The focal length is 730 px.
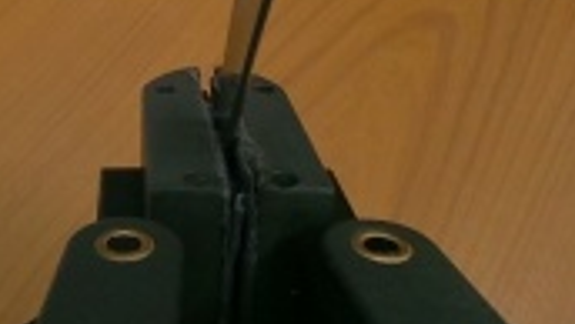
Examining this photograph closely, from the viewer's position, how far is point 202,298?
0.267 ft

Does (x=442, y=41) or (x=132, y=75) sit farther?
(x=442, y=41)

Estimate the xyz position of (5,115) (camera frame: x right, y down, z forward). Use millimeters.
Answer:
(-83, -13, 202)

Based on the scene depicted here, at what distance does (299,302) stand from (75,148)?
5.41 inches

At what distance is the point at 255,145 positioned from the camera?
0.09 metres

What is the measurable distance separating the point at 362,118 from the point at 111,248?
173 millimetres

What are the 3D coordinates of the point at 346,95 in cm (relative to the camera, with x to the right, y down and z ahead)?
(1.8, -2.2, 24.2)

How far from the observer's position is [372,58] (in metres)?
0.25

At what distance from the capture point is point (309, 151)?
0.09 m

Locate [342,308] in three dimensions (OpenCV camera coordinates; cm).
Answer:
(0.5, 1.3, 7.0)

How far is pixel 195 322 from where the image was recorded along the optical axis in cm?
8.2

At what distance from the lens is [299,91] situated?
237mm

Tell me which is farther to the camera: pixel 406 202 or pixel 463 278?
pixel 406 202

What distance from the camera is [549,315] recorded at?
0.739 ft

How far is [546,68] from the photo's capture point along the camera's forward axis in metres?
0.28

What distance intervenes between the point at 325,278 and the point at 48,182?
141 millimetres

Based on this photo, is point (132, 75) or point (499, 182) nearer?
point (132, 75)

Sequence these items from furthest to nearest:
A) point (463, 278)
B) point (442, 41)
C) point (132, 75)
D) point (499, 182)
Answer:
point (442, 41), point (499, 182), point (132, 75), point (463, 278)

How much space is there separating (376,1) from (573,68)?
0.240 ft

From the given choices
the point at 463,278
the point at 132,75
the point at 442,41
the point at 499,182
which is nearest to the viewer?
the point at 463,278

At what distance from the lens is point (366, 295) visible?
0.07 meters

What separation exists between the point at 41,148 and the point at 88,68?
3.2 cm
